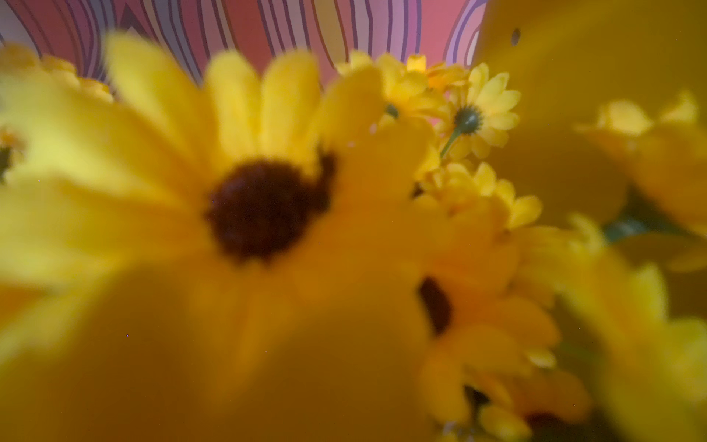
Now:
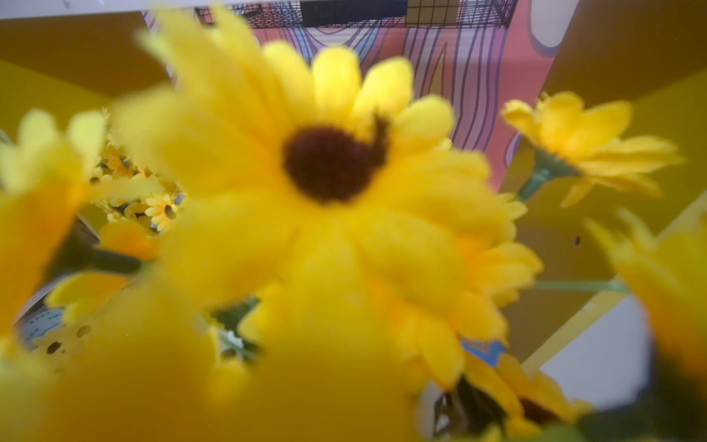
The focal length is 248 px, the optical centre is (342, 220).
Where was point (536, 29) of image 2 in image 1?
out of view
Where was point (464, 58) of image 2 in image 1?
out of view
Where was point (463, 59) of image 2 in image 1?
out of view
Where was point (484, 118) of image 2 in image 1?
[405, 13]
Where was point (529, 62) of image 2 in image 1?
out of view
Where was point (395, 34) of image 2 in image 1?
out of view
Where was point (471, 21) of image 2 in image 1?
out of view
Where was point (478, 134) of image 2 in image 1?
[401, 43]
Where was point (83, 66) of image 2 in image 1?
out of view
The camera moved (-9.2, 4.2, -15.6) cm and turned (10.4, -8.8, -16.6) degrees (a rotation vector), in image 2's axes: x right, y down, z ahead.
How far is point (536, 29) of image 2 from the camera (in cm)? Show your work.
Same point in image 1: out of view, so can't triangulate
Depth ≈ 36.8 cm
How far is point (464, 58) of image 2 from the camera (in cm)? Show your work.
Same point in image 1: out of view, so can't triangulate
Depth ≈ 41.6 cm
